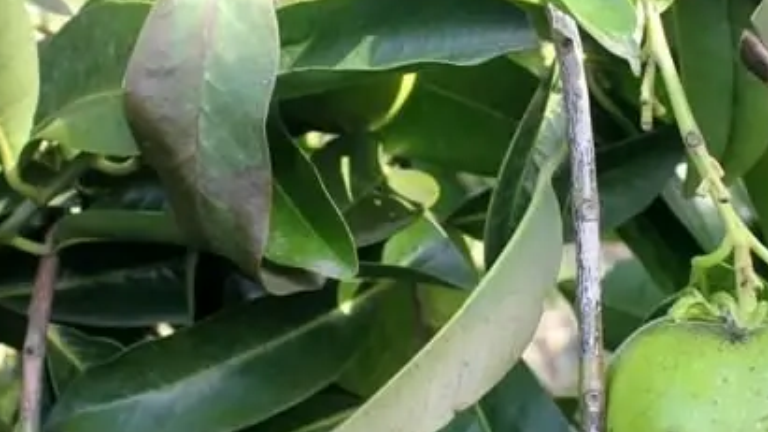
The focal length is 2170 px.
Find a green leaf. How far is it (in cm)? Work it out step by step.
Pixel: (215, 373)
Opposite edges: (51, 429), (376, 302)
Apparent size = √((376 − 51)² + (429 − 302)²) = 349 px
True size ≈ 10.8 cm
Distance from the camera = focal length × true size / apparent size = 2170 × 10.8 / 349 = 67.2 cm
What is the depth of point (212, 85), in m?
0.570
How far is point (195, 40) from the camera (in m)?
0.567
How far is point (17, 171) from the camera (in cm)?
63.2
